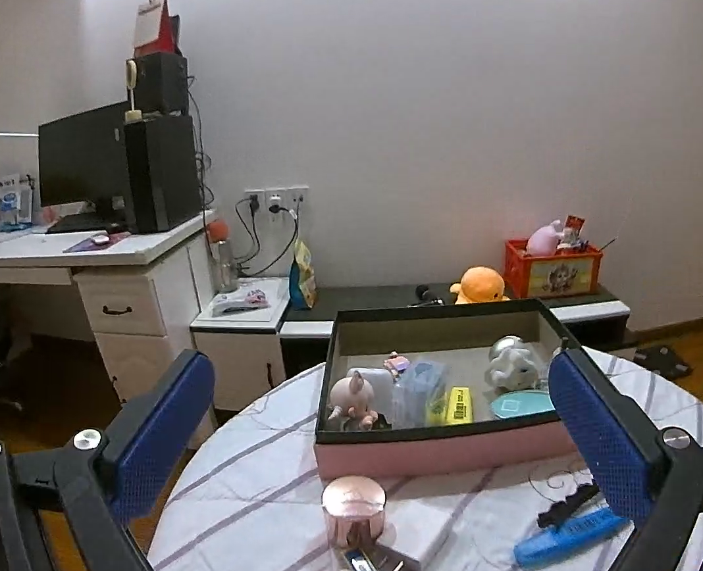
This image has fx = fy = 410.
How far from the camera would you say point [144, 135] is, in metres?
1.059 m
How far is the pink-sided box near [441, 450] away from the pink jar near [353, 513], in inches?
4.0 in
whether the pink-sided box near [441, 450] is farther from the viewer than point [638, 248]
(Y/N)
N
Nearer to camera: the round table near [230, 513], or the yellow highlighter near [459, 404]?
the round table
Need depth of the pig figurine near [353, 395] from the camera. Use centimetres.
34.2 cm
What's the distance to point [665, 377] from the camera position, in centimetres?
128.3 cm
